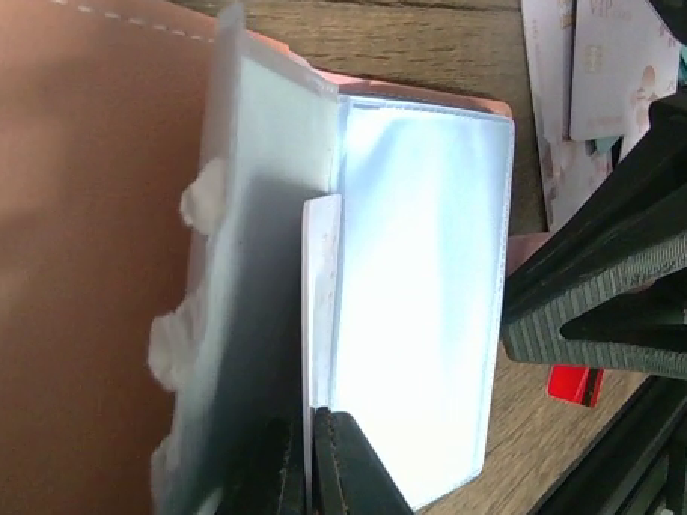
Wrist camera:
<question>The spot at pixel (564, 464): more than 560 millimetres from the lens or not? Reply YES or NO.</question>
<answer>NO.</answer>
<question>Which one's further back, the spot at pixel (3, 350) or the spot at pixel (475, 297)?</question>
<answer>The spot at pixel (475, 297).</answer>
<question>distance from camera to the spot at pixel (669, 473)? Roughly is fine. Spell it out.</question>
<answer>Three hundred sixty-one millimetres.</answer>
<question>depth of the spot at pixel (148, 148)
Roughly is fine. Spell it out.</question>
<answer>Eighty-four millimetres.</answer>
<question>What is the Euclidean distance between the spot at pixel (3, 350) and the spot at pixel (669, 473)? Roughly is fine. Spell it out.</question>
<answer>Three hundred eighty-seven millimetres.</answer>
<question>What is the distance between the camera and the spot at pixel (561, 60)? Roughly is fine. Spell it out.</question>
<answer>One hundred ninety millimetres.</answer>
